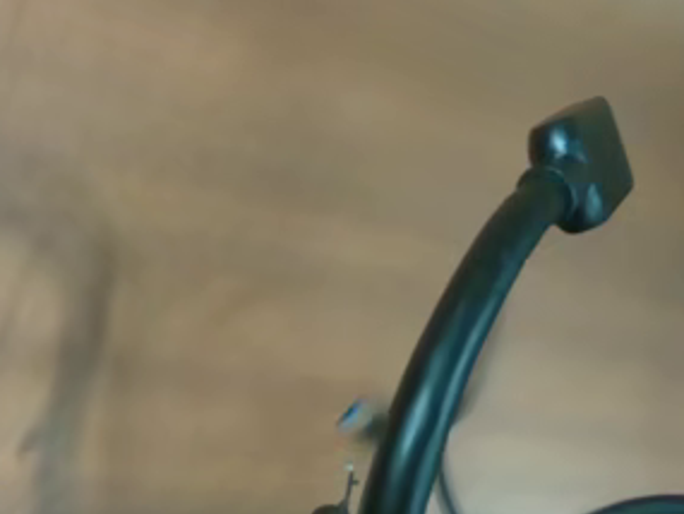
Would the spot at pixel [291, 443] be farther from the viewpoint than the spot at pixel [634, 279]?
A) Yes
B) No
B
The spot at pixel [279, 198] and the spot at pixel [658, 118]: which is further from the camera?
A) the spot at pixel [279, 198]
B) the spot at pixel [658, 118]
B
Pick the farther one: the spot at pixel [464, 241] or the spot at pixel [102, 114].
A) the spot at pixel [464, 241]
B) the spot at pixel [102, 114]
A
